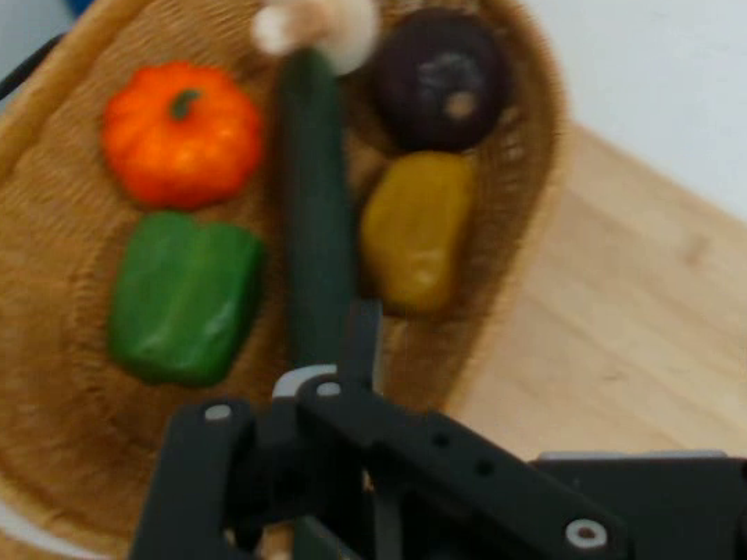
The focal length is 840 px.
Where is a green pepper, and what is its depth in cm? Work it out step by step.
Location: (188, 285)
Edges: (168, 380), (202, 224)
Size in the image = sqrt((202 - 168)^2 + (380 - 224)^2) = 160 px
True size: about 7.6 cm
Distance = focal length * true size / size in the image = 840 * 7.6 / 160 = 39.9 cm
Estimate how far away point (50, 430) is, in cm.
41.2
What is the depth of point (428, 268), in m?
0.421
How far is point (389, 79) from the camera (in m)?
0.455
